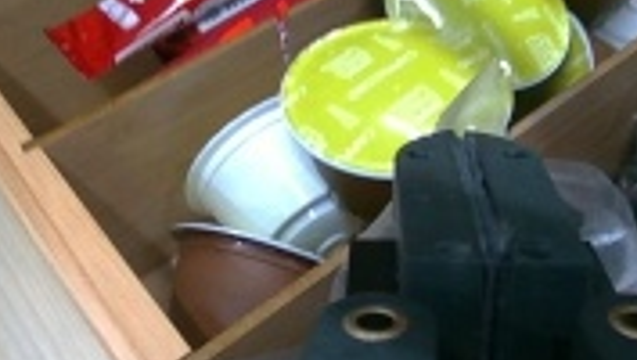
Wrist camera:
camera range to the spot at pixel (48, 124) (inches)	10.5
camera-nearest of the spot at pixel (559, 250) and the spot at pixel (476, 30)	spot at pixel (559, 250)
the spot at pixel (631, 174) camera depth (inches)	8.7
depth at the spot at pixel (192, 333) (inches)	7.4
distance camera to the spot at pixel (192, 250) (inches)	7.5
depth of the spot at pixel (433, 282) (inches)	3.2
